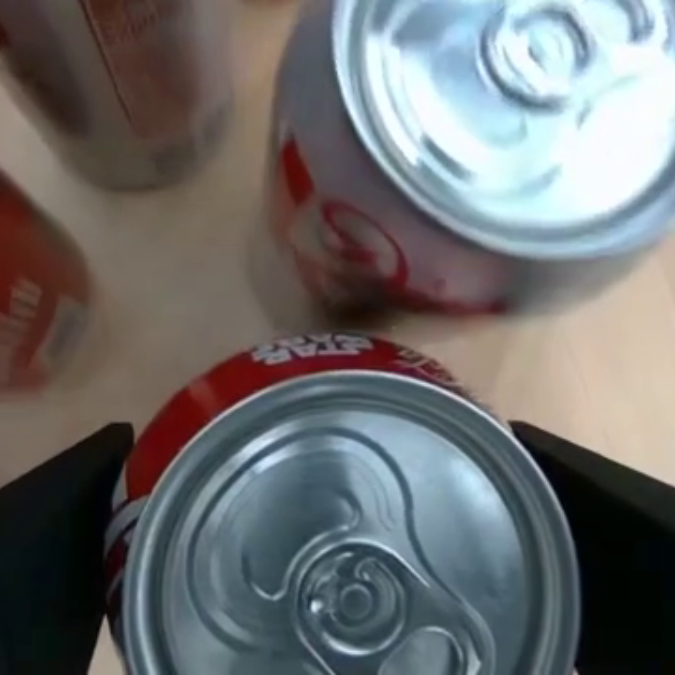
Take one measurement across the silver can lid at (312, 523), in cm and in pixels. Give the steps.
True size ~ 4.9 cm
Edges: (141, 523), (565, 523)
Apparent size = 565 - 141 = 424 px
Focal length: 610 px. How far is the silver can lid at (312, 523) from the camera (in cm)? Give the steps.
Depth = focal length * true size / apparent size = 610 * 4.9 / 424 = 7.0 cm
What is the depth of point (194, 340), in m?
0.189
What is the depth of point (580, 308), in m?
0.240
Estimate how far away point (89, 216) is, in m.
0.190
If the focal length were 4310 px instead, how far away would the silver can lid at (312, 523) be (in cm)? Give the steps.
Depth = focal length * true size / apparent size = 4310 * 4.9 / 424 = 49.8 cm
